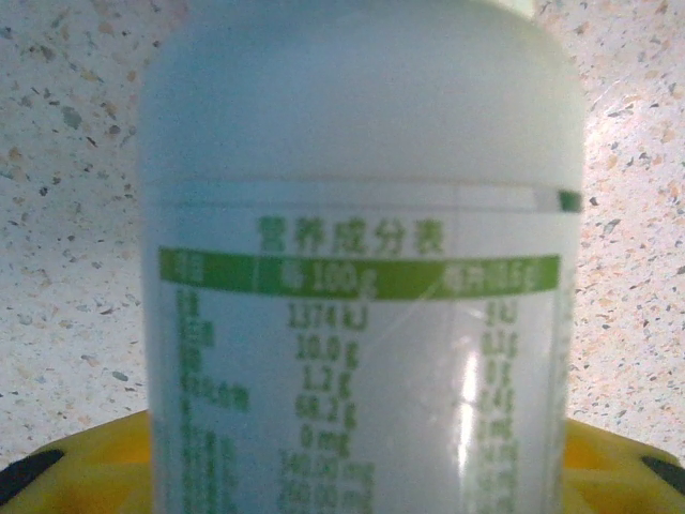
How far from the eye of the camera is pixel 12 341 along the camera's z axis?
13.1cm

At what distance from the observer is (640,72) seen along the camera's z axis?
10.9 centimetres

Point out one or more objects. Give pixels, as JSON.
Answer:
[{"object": "white bottle", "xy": [353, 161]}]

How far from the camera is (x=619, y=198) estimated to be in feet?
0.415

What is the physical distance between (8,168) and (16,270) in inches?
1.23

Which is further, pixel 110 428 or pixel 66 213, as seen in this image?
pixel 66 213

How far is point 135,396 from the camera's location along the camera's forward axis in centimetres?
14.7

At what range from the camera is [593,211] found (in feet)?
0.420

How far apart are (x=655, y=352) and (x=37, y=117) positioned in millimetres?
217

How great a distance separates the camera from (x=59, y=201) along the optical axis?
0.366 feet

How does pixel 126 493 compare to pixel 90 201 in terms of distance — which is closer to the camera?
pixel 126 493

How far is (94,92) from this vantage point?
0.328 ft

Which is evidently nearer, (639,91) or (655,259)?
(639,91)

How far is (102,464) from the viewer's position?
63 mm

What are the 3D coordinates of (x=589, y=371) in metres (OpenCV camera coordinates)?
(0.096, 0.045, 0.161)

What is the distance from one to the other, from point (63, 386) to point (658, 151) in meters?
0.204

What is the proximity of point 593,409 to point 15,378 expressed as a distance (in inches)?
8.61

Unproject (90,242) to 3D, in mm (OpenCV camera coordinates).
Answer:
(-72, -4, 118)
